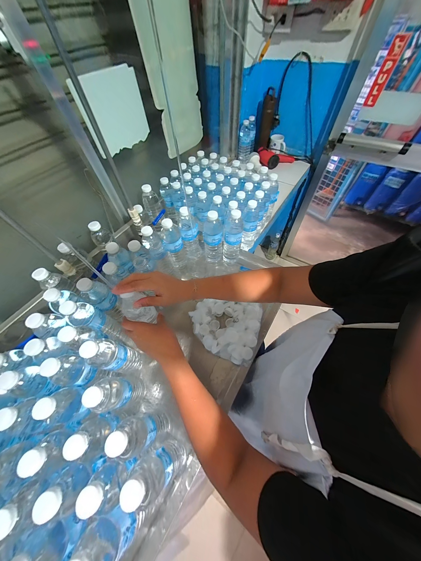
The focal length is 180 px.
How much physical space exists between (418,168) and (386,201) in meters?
1.063

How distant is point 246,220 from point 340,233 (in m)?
1.914

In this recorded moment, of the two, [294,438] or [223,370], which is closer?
[294,438]

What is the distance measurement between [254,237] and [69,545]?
2.872 feet

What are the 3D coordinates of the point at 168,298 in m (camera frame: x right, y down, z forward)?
(-0.087, 0.037, 0.368)

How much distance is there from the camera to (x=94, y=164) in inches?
20.78

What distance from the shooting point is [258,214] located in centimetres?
67.3

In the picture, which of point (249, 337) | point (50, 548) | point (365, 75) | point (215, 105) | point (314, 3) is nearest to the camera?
point (50, 548)

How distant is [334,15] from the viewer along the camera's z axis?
2.206 ft

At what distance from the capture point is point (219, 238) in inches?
22.86

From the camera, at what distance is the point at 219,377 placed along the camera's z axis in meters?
0.501

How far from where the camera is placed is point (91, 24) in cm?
58.1

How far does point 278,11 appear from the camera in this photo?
0.729 m

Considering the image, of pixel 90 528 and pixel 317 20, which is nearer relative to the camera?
pixel 90 528

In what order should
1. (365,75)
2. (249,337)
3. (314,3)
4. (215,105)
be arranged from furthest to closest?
(365,75) > (215,105) > (314,3) > (249,337)

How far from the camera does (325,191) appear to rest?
185.2 cm

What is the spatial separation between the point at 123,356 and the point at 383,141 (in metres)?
1.384

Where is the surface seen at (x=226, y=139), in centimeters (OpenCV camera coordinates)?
(9.6, -83.7, 106.4)

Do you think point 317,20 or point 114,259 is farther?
point 317,20

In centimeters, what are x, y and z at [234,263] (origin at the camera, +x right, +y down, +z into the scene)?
(9.2, -6.5, 67.5)

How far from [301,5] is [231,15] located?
0.294 m

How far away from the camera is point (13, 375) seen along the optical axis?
0.335m

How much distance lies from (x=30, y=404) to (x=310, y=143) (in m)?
1.553
